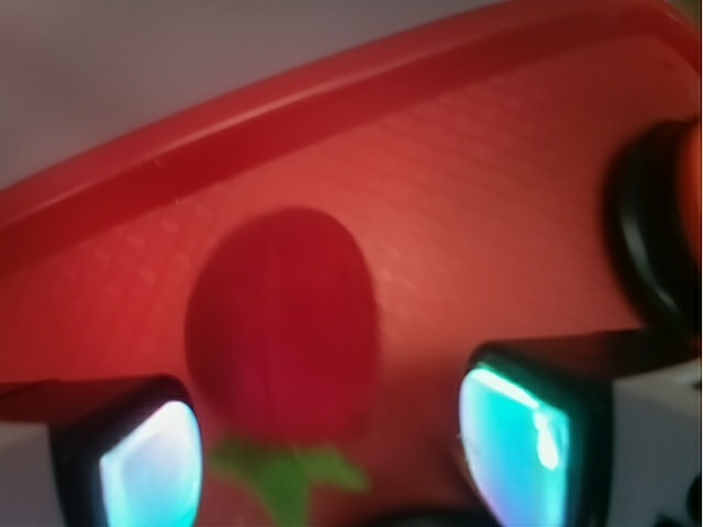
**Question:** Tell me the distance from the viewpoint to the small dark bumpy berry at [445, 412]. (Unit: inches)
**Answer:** No small dark bumpy berry visible

**Question:** Say how far the spot at pixel [307, 477] is from the berry at [283, 331]. (Unit: inches)
**Answer:** 1.7

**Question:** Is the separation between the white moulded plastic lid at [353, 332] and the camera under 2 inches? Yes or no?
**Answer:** Not in view

